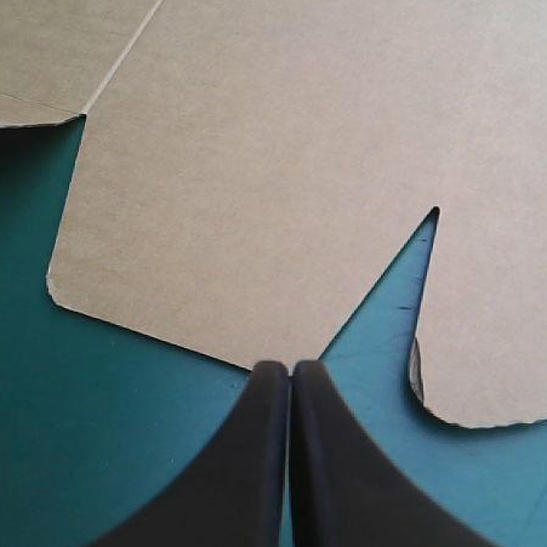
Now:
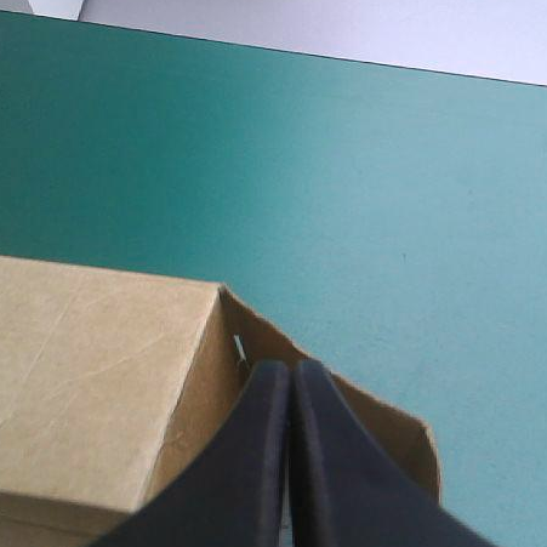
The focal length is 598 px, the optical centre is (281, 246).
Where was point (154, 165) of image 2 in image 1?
out of view
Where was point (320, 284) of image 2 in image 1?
out of view
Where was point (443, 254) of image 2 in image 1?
out of view
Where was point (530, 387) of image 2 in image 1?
out of view
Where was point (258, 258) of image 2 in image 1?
out of view
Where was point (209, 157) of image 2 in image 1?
out of view
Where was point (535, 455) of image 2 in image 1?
out of view
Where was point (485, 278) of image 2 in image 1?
out of view
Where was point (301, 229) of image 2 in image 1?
out of view
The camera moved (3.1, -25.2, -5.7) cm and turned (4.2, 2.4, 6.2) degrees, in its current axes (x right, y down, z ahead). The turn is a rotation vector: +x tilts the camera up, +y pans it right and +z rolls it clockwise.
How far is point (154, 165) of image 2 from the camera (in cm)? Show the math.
In image 1: out of view, so can't triangulate
Estimated depth: about 53.7 cm
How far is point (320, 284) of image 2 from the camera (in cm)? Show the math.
In image 1: out of view, so can't triangulate
Estimated depth: about 47.0 cm
